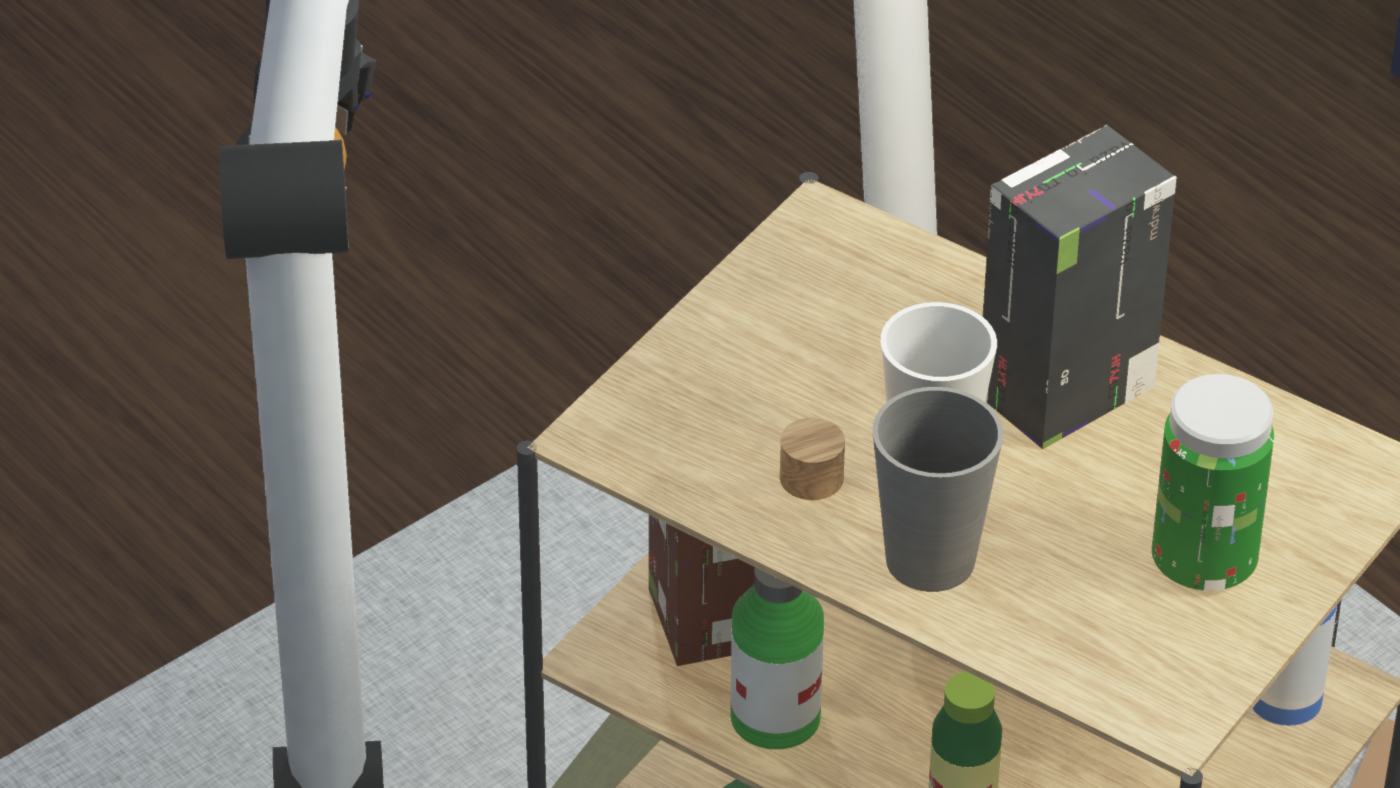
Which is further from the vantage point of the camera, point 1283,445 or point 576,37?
point 576,37

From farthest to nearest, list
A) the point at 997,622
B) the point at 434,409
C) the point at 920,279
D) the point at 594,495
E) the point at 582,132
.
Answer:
the point at 582,132, the point at 434,409, the point at 594,495, the point at 920,279, the point at 997,622

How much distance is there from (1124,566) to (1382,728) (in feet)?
1.63

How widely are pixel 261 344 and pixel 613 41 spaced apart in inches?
82.02

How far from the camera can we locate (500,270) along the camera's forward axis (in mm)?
4322

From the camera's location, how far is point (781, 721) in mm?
2725

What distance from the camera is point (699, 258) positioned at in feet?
14.23

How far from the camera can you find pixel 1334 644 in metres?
2.96

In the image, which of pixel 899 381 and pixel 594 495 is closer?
pixel 899 381

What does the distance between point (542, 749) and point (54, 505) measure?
134.3 cm

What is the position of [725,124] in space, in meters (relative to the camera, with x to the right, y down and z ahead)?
(0.026, -0.273, 4.487)

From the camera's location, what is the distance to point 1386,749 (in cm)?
300.4

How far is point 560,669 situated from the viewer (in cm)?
279.1

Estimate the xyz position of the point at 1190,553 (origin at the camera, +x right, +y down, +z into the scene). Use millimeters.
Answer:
(283, 92, 2550)

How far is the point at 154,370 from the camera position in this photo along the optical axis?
4215 millimetres

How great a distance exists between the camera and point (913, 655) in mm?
2802

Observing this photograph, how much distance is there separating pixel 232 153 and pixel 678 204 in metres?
1.95

